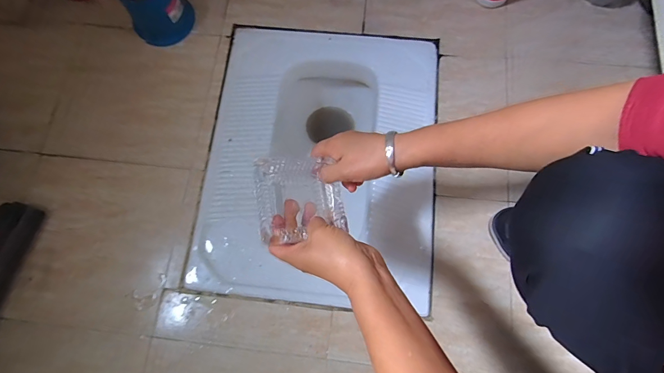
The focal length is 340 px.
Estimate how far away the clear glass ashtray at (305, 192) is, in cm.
42.3
